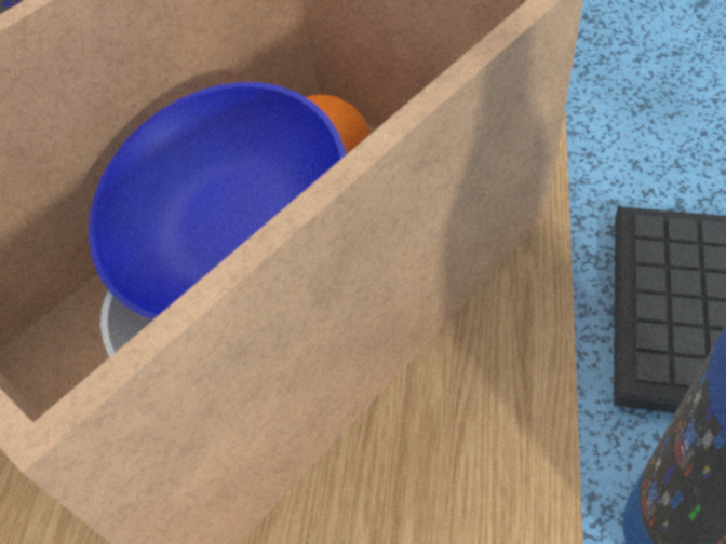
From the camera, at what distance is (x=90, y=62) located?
39.9cm

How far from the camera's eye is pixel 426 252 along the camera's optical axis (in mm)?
368

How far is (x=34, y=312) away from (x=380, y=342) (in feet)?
0.711

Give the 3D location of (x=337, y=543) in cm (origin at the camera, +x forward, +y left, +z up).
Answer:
(37.7, 1.2, -13.3)

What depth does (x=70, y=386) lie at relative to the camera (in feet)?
1.437

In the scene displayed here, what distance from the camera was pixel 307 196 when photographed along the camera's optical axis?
0.924ft

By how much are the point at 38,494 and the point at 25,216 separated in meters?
0.147

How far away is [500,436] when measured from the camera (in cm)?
40.0

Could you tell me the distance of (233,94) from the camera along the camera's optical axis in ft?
1.361

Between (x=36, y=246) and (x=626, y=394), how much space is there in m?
0.330

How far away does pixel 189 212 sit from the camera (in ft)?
1.373

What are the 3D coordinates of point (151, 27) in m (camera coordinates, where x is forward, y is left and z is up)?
(0.416, 0.113, 0.131)

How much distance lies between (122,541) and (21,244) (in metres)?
0.201

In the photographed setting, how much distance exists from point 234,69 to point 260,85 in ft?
0.262

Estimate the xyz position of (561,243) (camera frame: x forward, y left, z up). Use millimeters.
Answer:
(468, -122, 18)

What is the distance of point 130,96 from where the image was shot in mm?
430

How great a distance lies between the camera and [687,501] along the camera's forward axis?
0.279 m
